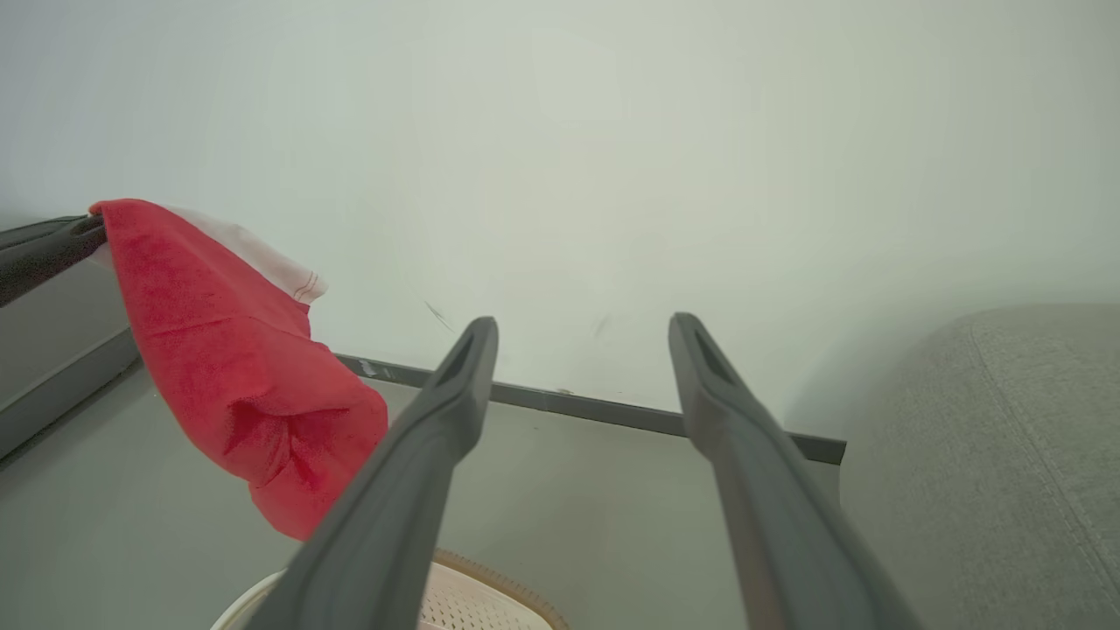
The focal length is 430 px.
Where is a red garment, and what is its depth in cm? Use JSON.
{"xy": [258, 431], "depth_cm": 22.1}
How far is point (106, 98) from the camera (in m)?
0.609
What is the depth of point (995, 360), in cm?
26.5
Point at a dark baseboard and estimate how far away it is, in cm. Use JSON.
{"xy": [822, 449], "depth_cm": 53.9}
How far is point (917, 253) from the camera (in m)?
0.372
